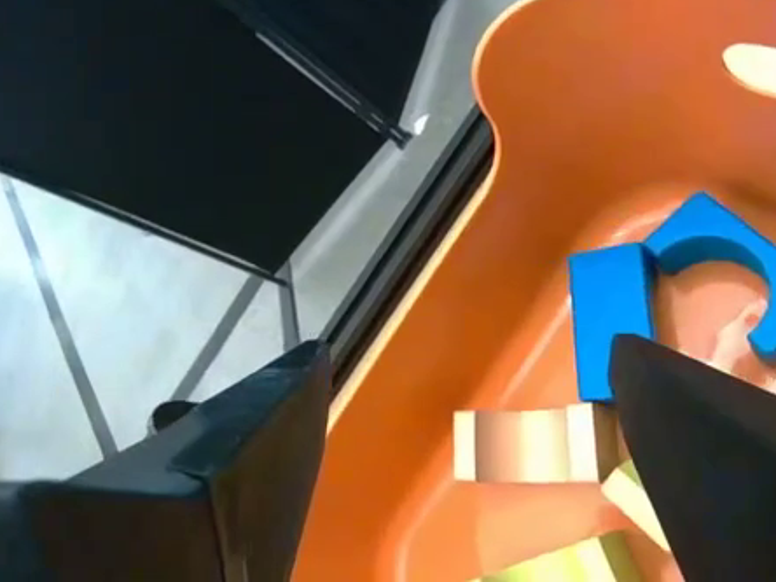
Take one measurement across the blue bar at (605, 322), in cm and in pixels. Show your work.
True size: about 2.9 cm
Endpoints: (572, 325), (650, 320)
Apparent size = sqrt((650 - 572)^2 + (325 - 320)^2) = 78 px
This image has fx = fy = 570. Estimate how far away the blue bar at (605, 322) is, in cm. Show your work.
Depth = focal length * true size / apparent size = 570 * 2.9 / 78 = 21.2 cm
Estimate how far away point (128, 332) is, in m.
1.99
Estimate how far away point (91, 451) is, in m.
1.89
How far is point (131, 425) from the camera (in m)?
1.82
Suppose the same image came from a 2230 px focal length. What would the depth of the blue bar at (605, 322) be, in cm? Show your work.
Depth = focal length * true size / apparent size = 2230 * 2.9 / 78 = 82.9 cm
